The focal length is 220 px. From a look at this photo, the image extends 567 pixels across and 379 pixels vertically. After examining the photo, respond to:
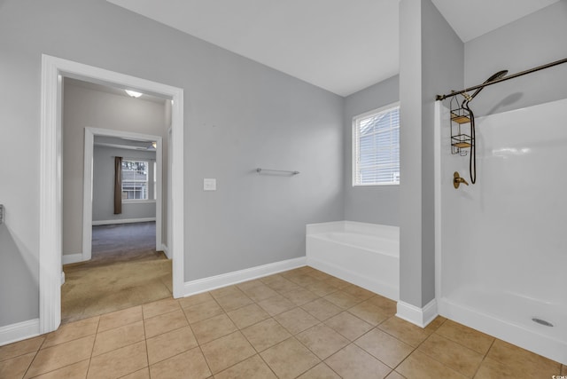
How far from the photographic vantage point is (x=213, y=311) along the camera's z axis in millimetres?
1863

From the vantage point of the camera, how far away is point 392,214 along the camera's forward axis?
9.65 ft

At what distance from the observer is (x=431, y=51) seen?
5.88 ft

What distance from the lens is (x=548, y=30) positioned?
180 centimetres

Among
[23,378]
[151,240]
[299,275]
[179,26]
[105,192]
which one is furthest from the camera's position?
[105,192]

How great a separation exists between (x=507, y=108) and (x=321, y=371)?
8.53ft

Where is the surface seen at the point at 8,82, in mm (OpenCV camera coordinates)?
(-1844, -713, 1483)

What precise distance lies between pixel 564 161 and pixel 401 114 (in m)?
1.21

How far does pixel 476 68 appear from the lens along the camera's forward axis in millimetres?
2158

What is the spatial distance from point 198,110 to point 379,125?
2.43m

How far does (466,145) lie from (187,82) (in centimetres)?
264

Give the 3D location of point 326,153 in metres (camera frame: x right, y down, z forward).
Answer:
(0.65, -0.53, 3.34)

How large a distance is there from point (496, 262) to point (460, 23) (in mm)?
2135

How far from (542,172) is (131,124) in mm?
5071

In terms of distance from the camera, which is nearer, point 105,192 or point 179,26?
point 179,26

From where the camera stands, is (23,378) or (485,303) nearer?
(23,378)

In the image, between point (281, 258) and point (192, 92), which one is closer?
point (192, 92)

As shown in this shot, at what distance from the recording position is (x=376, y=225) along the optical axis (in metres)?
3.11

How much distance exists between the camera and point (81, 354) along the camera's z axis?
1.37m

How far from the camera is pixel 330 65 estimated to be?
2.70m

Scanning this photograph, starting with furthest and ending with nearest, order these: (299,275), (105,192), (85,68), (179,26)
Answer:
(105,192)
(299,275)
(179,26)
(85,68)

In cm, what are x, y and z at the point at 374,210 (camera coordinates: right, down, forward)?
(129, 30, 315)

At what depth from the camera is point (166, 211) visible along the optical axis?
3.76 metres
